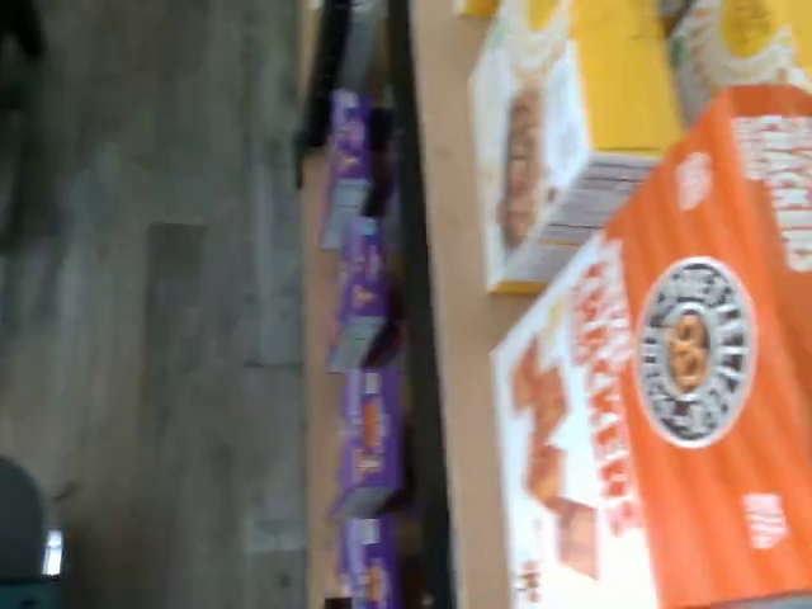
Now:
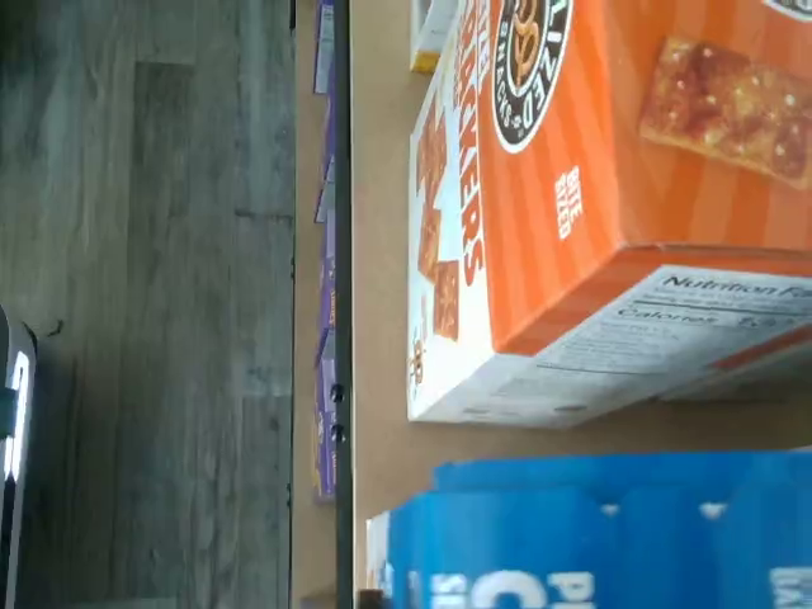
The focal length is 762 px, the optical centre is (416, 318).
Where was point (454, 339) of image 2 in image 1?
[594, 578]
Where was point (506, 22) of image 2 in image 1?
[654, 328]
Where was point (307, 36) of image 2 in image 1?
[316, 197]
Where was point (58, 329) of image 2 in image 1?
[69, 491]
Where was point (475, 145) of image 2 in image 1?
[615, 414]
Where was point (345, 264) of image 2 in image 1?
[433, 470]
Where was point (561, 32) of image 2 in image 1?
[740, 373]
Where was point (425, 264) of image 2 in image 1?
[537, 491]
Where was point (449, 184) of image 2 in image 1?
[574, 432]
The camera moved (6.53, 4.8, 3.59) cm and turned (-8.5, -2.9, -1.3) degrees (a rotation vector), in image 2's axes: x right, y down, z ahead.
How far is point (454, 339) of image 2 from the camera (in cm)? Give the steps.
Match in image 1: (594, 578)
Lens distortion: small
With the camera's turn undone = (594, 578) rotated by (8.5, 2.9, 1.3) degrees = (623, 464)
Parallax in x = 623 − 454 = 169 px
Pixels from centre = 623 − 416 = 207 px
Depth = (focal length × move right − pixels from centre × move ahead) / parallax = (762 × 6.53 − 207 × 3.59) / 169 = (4975.86 − 743.13) / 169 = 4232.73 / 169 = 25.0 cm
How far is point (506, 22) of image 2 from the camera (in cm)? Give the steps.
Match in image 1: (654, 328)
Lens distortion: small
With the camera's turn undone = (654, 328) rotated by (8.5, 2.9, 1.3) degrees = (700, 220)
Parallax in y = 220 − 22 = 198 px
Pixels from centre = 220 − 318 = -98 px
Depth = (focal length × move down − pixels from centre × move ahead) / parallax = (762 × 4.8 − (-98) × 3.59) / 198 = (3657.6 − (-351.82)) / 198 = 4009.42 / 198 = 20.2 cm
